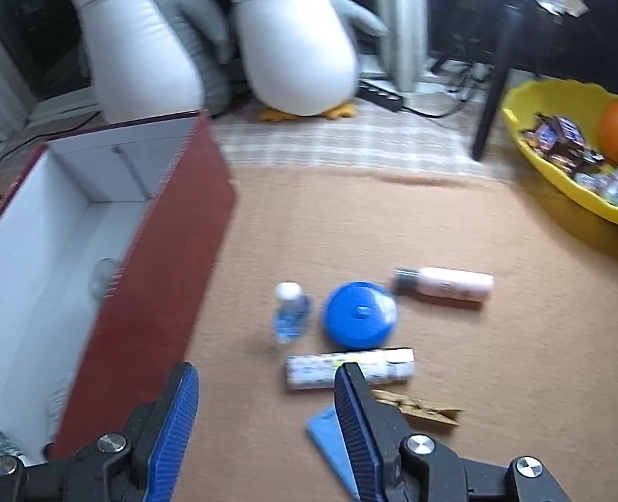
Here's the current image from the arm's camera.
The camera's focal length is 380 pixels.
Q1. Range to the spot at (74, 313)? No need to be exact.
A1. The depth is 29cm.

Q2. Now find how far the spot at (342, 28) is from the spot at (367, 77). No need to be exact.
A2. Looks like 12cm.

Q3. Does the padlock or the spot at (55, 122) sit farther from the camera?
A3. This photo doesn't show any padlock.

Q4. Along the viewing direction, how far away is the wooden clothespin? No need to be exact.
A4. 21cm or so.

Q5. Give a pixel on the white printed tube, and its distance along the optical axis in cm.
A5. (383, 366), 23cm

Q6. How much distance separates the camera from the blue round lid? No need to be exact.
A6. Roughly 25cm.

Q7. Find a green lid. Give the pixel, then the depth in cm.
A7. This image doesn't seem to have a green lid in it.

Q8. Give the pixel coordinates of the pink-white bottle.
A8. (447, 283)

